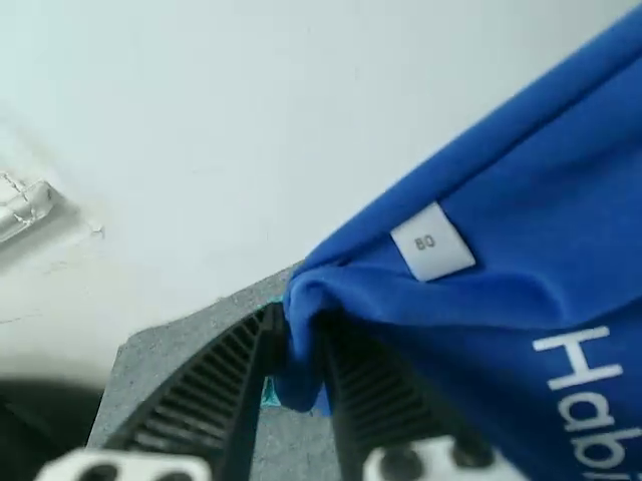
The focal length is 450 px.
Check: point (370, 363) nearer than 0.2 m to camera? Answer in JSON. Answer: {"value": true}
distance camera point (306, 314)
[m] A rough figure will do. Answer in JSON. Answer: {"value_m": 0.13}
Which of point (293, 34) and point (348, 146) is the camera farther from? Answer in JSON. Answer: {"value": "point (348, 146)"}
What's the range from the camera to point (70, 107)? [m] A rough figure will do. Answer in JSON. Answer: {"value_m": 0.50}
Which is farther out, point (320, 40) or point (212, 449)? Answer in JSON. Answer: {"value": "point (320, 40)"}
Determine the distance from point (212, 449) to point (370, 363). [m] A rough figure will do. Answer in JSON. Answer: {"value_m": 0.04}
